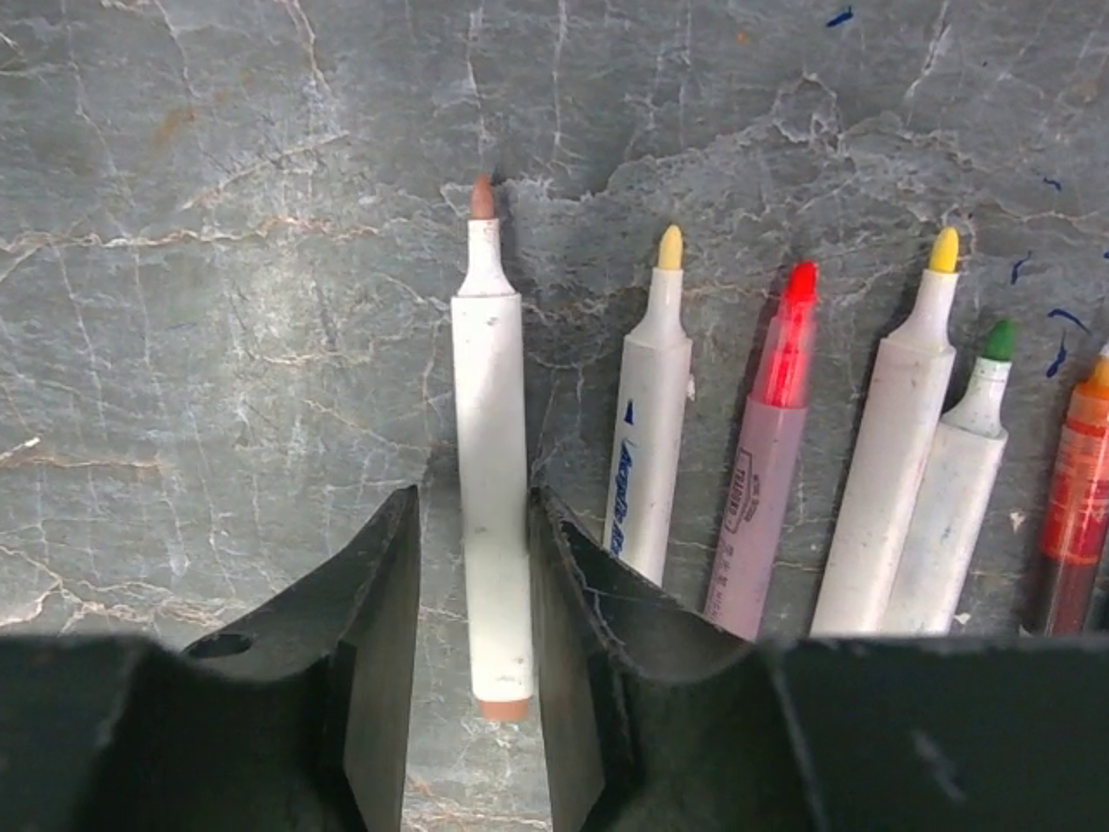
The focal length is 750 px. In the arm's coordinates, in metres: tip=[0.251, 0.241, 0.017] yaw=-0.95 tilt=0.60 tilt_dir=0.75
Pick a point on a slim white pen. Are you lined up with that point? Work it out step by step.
Slim white pen: at (484, 304)
Going straight down, the gripper lands at: (475, 502)
Gap right in the picture ~ 0.003 m
Gap up in the picture ~ 0.040 m
Picture right, in the arm's axes = (cos(yaw), sin(yaw)) = (cos(-0.95), sin(-0.95)) = (0.582, -0.813)
Picture up, in the arm's axes = (-sin(yaw), cos(yaw)) = (0.813, 0.582)
Move = gap right * picture right + gap up * picture up = 0.003 * (0.582, -0.813) + 0.040 * (0.813, 0.582) = (0.034, 0.021) m
Goal = tip + move = (0.251, 0.241) + (0.034, 0.021) = (0.285, 0.262) m
Distance to move = sqrt(0.034**2 + 0.021**2) = 0.040 m
Lined up (within 0.02 m)? 0.040 >= 0.02, so no
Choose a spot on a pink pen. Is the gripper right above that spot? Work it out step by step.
Pink pen: at (775, 415)
Going straight down, the gripper lands at: (475, 502)
Gap right in the picture ~ 0.056 m
Gap up in the picture ~ 0.020 m
Picture right, in the arm's axes = (cos(yaw), sin(yaw)) = (cos(-0.95), sin(-0.95)) = (0.582, -0.813)
Picture up, in the arm's axes = (-sin(yaw), cos(yaw)) = (0.813, 0.582)
Move = gap right * picture right + gap up * picture up = 0.056 * (0.582, -0.813) + 0.020 * (0.813, 0.582) = (0.049, -0.034) m
Goal = tip + move = (0.251, 0.241) + (0.049, -0.034) = (0.300, 0.207) m
Distance to move = sqrt(0.049**2 + (-0.034)**2) = 0.060 m
Lined up (within 0.02 m)? 0.060 >= 0.02, so no
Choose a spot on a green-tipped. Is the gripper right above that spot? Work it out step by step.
Green-tipped: at (1004, 333)
Going straight down, the gripper lands at: (475, 502)
Gap right in the picture ~ 0.097 m
Gap up in the picture ~ 0.035 m
Picture right, in the arm's axes = (cos(yaw), sin(yaw)) = (cos(-0.95), sin(-0.95)) = (0.582, -0.813)
Picture up, in the arm's axes = (-sin(yaw), cos(yaw)) = (0.813, 0.582)
Move = gap right * picture right + gap up * picture up = 0.097 * (0.582, -0.813) + 0.035 * (0.813, 0.582) = (0.085, -0.058) m
Goal = tip + move = (0.251, 0.241) + (0.085, -0.058) = (0.336, 0.183) m
Distance to move = sqrt(0.085**2 + (-0.058)**2) = 0.103 m
Lined up (within 0.02 m)? 0.103 >= 0.02, so no
